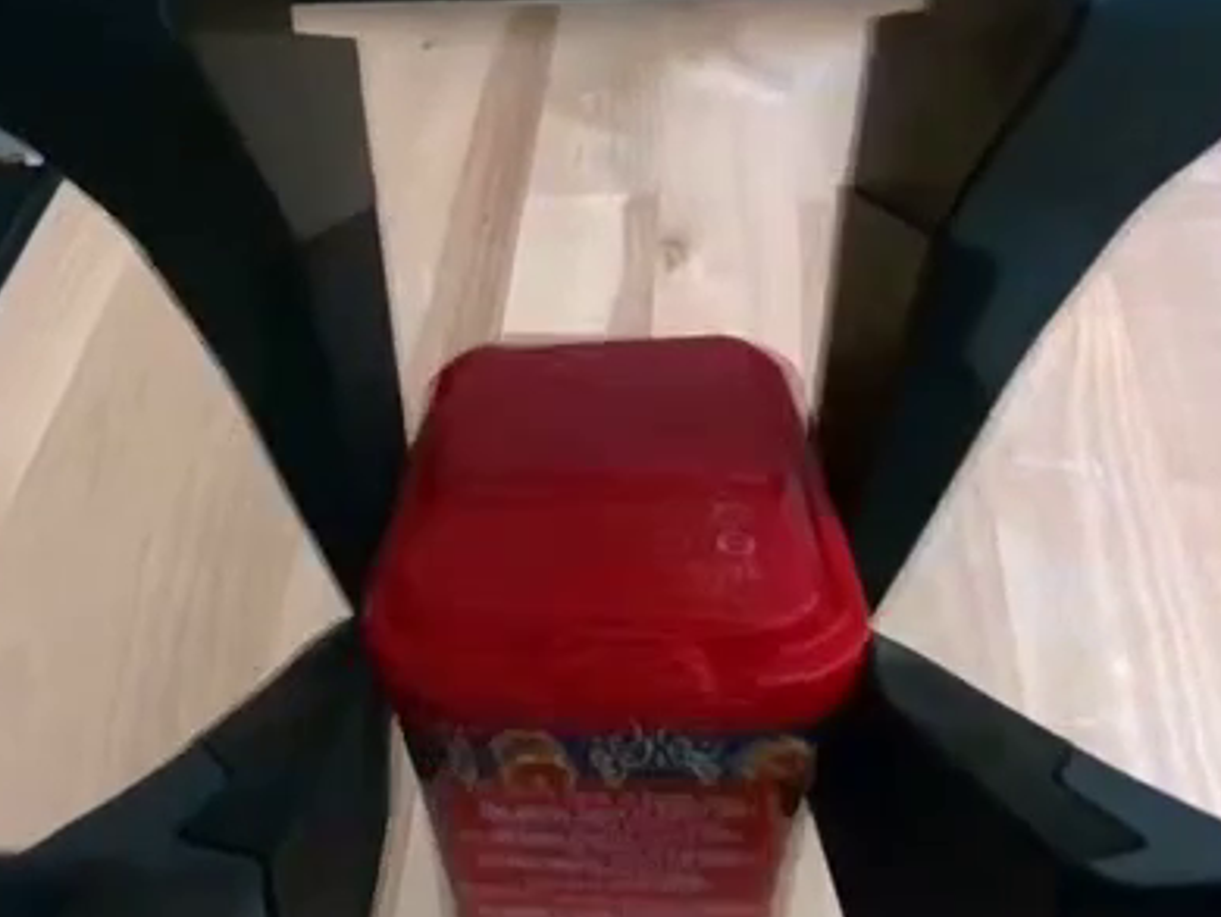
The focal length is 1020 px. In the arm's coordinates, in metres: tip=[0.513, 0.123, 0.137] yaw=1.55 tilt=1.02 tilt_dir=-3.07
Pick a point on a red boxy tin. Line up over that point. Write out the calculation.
Red boxy tin: at (618, 605)
Where the gripper would land: (607, 658)
Offset right in the image ≈ 0.002 m
Offset up in the image ≈ -0.005 m, after correcting for the viewing angle (in raw pixels, the point is above the landing spot)
Image right, in the arm's axes = (cos(yaw), sin(yaw)) = (cos(1.55), sin(1.55)) = (0.021, 1.000)
Image up, in the arm's axes = (-sin(yaw), cos(yaw)) = (-1.000, 0.021)
Move = offset right × image right + offset up × image up = 0.002 × (0.021, 1.000) + (-0.005) × (-1.000, 0.021) = (0.005, 0.002) m
Goal = tip + move = (0.513, 0.123) + (0.005, 0.002) = (0.518, 0.125) m
Distance to move = √(0.005² + 0.002²) = 0.005 m
Lined up before moving (within 0.02 m)? 0.005 < 0.02, so yes
